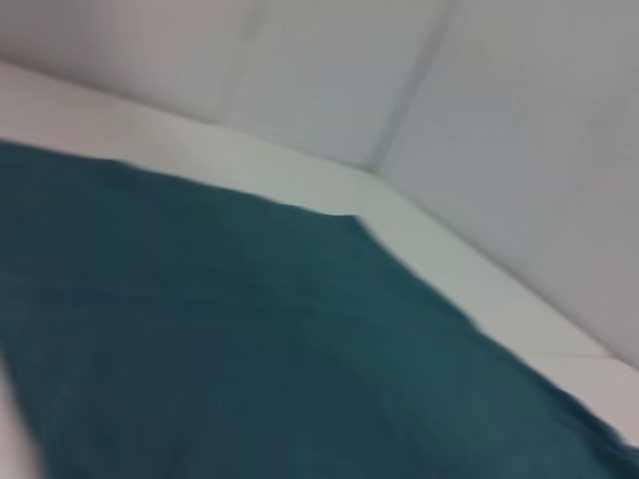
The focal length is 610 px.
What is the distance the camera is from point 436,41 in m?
1.166

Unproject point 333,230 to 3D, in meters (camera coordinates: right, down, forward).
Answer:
(0.026, -0.017, 0.756)

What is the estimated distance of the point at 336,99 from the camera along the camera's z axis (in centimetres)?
111.8

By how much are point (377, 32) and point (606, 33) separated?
370mm

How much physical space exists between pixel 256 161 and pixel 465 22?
0.509 metres

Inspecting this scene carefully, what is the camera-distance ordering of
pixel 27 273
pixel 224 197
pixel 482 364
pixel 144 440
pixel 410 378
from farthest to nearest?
pixel 224 197
pixel 482 364
pixel 410 378
pixel 27 273
pixel 144 440

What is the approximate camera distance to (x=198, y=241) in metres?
0.551

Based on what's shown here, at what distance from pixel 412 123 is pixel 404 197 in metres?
0.151

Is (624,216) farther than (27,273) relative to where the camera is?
Yes

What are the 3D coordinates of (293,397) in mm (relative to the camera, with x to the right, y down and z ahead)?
(-13, 101, 400)

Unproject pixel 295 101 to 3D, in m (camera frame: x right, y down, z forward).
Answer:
(-0.032, -0.251, 1.074)

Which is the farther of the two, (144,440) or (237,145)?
(237,145)

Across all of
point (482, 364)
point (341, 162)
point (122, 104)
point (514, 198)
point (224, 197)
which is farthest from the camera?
point (341, 162)

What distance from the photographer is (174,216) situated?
1.889ft

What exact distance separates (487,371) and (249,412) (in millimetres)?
296

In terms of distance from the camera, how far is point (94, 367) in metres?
0.340

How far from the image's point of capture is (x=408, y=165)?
1203mm

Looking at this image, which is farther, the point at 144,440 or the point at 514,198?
the point at 514,198

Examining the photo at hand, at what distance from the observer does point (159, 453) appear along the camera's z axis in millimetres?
304

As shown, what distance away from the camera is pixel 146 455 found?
0.299 m

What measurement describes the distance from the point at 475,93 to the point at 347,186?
29.3 cm

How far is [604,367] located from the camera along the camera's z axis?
2.608ft

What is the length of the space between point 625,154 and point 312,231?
49.8cm
